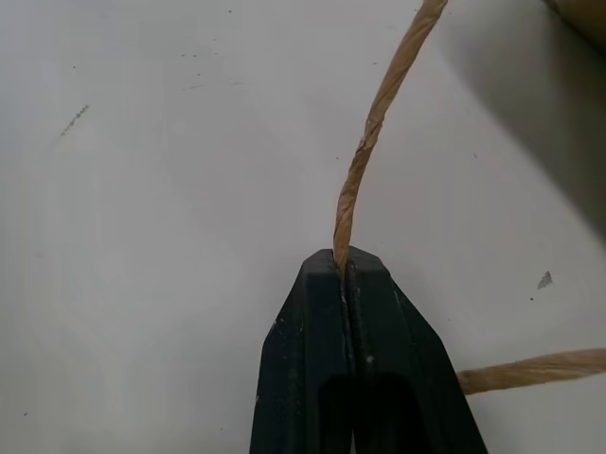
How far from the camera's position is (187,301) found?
0.103 m

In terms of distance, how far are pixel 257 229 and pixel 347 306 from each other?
0.045 metres

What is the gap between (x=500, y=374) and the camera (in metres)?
0.082

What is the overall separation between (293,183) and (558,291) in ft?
0.262

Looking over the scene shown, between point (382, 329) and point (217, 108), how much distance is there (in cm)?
9.7

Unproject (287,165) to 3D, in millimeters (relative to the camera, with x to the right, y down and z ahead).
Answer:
(-4, -19, 116)

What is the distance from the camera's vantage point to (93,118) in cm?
12.9

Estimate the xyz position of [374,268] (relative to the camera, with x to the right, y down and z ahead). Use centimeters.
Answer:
(1.6, 0.9, 7.9)

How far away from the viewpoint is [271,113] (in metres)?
0.126

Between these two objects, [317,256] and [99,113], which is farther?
[99,113]

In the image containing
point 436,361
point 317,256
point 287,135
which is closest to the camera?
point 436,361

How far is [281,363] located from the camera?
0.063 m

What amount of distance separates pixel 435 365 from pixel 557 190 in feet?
0.295

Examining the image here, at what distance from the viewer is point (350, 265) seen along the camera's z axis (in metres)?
0.081

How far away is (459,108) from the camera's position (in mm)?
124

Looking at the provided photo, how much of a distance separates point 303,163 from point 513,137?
7.2 cm

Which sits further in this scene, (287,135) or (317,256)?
(287,135)

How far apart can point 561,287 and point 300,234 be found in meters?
0.074

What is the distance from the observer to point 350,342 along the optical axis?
66 millimetres

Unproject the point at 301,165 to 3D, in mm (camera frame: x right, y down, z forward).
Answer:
(1, -19, 115)

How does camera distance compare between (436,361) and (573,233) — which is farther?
(573,233)

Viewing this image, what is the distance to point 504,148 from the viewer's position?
0.403 feet

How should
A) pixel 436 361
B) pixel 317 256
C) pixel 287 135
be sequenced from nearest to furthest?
pixel 436 361 → pixel 317 256 → pixel 287 135
